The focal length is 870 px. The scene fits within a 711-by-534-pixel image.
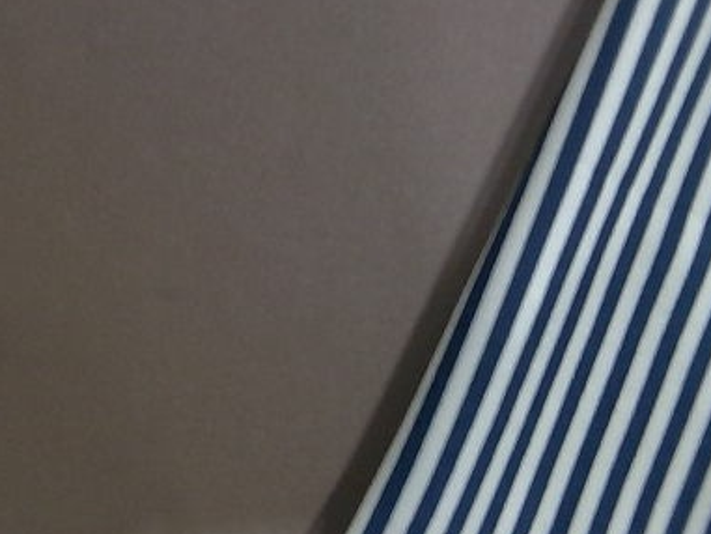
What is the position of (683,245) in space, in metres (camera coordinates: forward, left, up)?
(0.158, -0.057, 0.004)

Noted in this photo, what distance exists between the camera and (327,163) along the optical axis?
15.0 centimetres

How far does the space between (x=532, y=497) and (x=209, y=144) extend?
3.28 inches

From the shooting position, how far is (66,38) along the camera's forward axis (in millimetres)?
143

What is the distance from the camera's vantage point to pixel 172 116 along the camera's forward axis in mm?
146

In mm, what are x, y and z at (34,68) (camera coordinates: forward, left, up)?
(142, 54, 34)

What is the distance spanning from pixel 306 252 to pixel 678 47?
0.073m

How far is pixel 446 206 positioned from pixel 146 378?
6.0 centimetres

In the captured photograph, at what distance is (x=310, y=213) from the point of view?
0.491 ft

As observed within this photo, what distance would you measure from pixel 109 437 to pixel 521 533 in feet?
0.242

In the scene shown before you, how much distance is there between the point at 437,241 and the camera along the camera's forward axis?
15.3 cm

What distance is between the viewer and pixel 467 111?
0.500ft

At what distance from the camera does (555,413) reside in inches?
6.14

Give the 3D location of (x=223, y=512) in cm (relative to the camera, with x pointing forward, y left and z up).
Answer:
(15.0, 2.3, -4.3)

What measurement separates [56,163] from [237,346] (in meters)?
0.044

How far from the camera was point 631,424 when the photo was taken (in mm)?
158

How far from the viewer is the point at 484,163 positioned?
15.3 cm

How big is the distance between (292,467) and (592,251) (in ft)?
0.211
